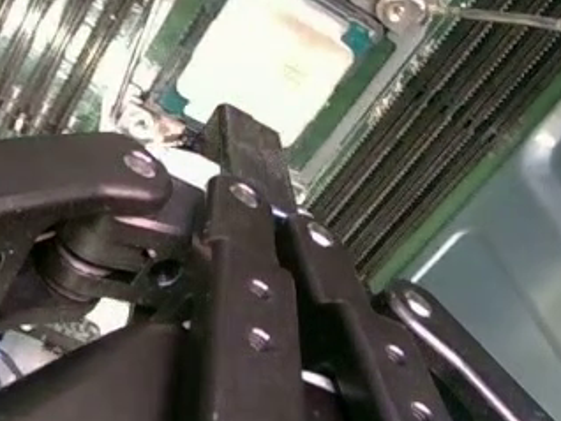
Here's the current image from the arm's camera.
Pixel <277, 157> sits 6.1 inches from the camera.
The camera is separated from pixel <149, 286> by 4.4 inches.
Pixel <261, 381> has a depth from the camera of 3.0 inches.
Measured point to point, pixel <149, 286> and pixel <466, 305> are 5.9 inches apart.
